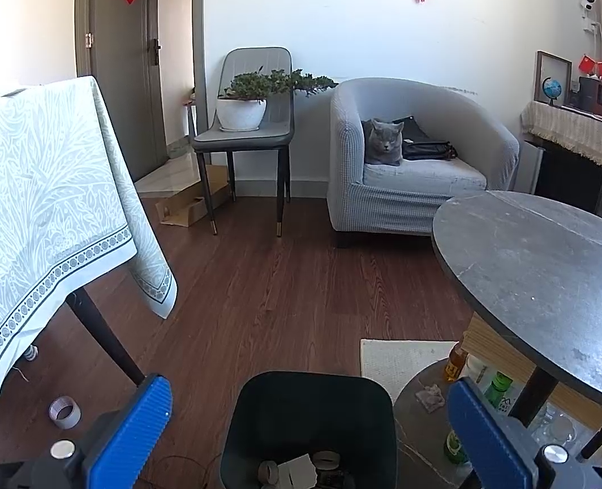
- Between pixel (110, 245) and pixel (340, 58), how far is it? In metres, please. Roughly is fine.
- 1.53 metres
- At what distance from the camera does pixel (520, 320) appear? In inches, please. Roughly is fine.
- 9 inches
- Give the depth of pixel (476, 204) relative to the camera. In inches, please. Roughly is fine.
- 18 inches
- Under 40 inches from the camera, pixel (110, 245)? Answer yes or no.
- Yes
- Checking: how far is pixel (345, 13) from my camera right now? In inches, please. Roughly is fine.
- 57 inches
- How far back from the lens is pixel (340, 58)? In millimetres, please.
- 1560 millimetres
